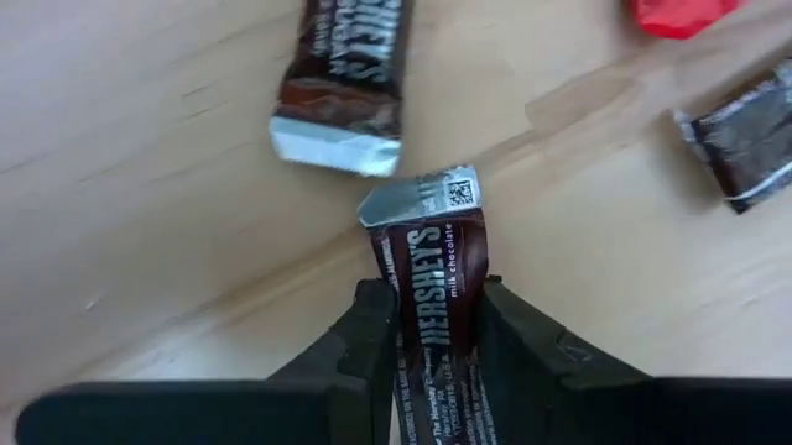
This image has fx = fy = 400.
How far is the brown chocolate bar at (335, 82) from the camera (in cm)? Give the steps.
Actual span ≈ 2.6 cm
Edge pixels: (283, 79), (401, 88)
Apparent span = √((401 − 283)² + (88 − 79)²) = 118 px
Depth = focal length × actual span ÷ apparent span = 400 × 2.6 ÷ 118 = 8.8 cm
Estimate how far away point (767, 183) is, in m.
0.094
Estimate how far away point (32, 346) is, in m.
0.100
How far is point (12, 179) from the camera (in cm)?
9.4
